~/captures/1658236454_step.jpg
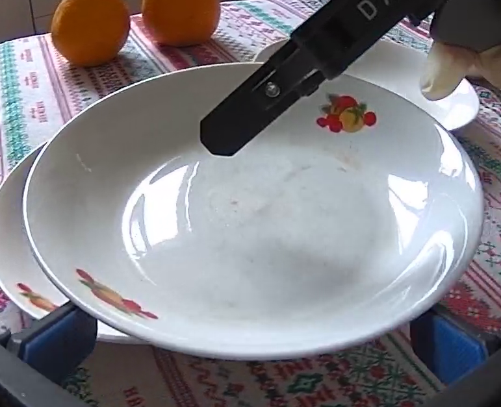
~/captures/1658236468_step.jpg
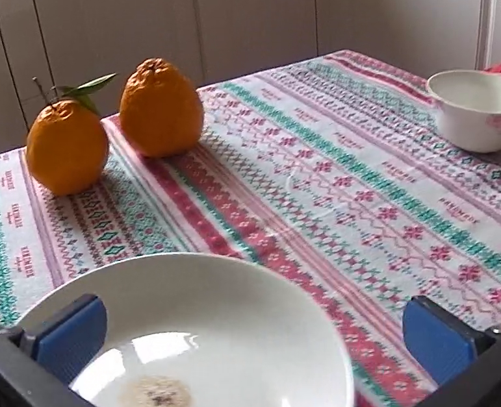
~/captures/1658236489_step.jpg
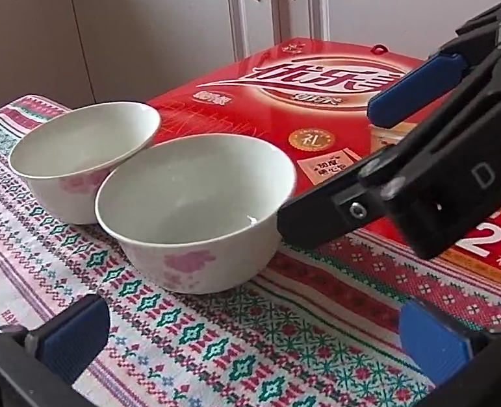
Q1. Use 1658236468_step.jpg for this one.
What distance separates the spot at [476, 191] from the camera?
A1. 378 mm

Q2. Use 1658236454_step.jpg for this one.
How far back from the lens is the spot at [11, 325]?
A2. 205 mm

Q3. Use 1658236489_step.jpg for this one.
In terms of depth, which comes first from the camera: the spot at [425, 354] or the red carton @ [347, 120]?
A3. The spot at [425, 354]

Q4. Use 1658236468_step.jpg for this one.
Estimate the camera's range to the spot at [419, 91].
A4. 540 mm

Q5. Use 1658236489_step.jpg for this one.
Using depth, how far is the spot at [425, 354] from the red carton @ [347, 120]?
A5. 343 mm

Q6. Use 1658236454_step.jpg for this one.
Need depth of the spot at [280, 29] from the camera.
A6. 527 mm

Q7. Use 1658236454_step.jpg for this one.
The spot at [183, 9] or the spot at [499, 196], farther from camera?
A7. The spot at [183, 9]

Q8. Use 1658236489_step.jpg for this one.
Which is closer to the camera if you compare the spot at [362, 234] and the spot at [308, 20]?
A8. The spot at [362, 234]

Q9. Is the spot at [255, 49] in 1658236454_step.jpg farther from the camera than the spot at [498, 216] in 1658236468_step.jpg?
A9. Yes

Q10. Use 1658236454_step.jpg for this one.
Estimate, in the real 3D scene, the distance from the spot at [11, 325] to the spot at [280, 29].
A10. 437 mm

